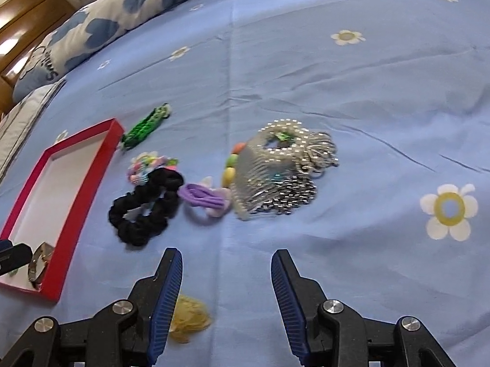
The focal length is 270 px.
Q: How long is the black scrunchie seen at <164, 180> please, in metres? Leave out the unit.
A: 0.084
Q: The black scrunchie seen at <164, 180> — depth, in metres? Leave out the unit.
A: 0.267
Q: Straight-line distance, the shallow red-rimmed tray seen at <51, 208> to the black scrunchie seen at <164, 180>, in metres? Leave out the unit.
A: 0.239
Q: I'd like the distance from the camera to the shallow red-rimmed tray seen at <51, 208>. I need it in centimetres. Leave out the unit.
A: 36.9
